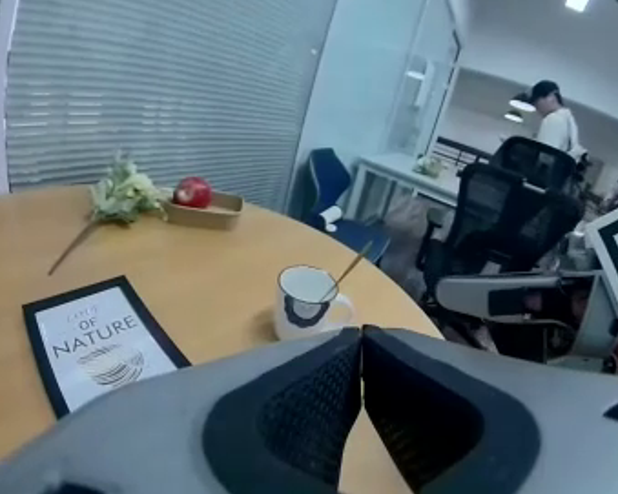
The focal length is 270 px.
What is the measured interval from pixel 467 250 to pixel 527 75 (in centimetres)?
340.2

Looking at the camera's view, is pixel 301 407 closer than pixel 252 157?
Yes

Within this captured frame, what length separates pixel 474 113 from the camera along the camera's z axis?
3.366m

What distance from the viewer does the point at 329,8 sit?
0.903 metres

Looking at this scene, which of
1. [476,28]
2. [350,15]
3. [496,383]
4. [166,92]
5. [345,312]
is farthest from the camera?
[476,28]

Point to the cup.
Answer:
[305,296]

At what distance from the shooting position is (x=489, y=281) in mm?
187

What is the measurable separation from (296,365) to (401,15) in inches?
81.33

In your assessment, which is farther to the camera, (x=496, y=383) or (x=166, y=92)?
(x=166, y=92)

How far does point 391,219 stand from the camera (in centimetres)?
291.4

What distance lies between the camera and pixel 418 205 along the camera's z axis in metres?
3.593

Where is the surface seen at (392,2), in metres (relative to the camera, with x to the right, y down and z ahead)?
(0.465, -1.448, 1.189)

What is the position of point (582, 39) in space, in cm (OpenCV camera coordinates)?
(340.6, -248.1, 178.7)

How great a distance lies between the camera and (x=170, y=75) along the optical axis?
0.654 meters

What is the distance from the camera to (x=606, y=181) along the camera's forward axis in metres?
2.459

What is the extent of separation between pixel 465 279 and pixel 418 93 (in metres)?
2.652

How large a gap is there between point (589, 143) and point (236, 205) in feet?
14.790

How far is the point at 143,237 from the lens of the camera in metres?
0.508
